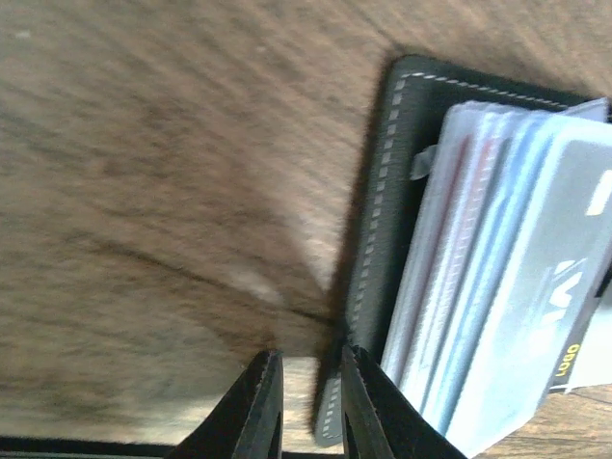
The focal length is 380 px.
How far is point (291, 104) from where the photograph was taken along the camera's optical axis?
72 millimetres

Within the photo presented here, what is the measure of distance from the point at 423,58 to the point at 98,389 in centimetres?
9.8

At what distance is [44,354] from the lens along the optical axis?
74 mm

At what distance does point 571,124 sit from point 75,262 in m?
0.096

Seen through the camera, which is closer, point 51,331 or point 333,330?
point 51,331

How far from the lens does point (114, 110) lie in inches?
2.46

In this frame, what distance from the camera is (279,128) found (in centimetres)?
7.3

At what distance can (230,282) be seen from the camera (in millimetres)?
82

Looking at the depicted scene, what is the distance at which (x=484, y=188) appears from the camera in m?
0.073

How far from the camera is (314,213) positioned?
0.272ft

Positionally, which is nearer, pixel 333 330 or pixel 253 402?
pixel 253 402

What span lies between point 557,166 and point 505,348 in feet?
0.150

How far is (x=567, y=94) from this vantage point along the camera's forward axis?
9.2 centimetres

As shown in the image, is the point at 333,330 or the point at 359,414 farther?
the point at 333,330

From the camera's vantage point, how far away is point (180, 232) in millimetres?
74

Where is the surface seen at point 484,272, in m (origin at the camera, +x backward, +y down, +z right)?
(-0.078, 0.009, 0.037)

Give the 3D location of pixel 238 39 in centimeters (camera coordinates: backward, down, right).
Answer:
(-6.5, -3.3, -1.2)

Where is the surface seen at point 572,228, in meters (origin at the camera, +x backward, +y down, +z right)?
(-0.085, 0.000, 0.061)

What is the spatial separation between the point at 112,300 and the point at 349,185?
5.4 cm

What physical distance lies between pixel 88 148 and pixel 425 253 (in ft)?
0.221

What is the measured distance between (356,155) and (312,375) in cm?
6.0
